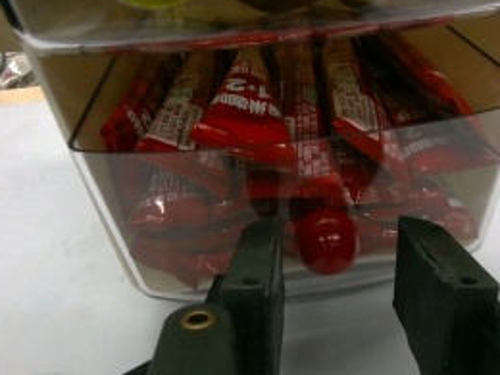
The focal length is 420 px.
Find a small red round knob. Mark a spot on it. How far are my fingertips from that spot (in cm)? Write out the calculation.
Where the fingertips would meet: at (343, 249), depth ≈ 11.4 cm
Small red round knob: at (325, 239), depth ≈ 8.9 cm
Ahead = object depth − fingertip depth = 8.9 − 11.4 = -2.5 cm
Right of the fingertips ≈ -0.6 cm
Down from the fingertips ≈ -0.4 cm
Total distance = √(ahead² + right² + down²) = √((-2.5)² + (-0.6)² + (-0.4)²) = 2.6 cm
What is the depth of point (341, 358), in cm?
14.6
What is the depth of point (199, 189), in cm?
9.5
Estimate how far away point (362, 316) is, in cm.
15.9
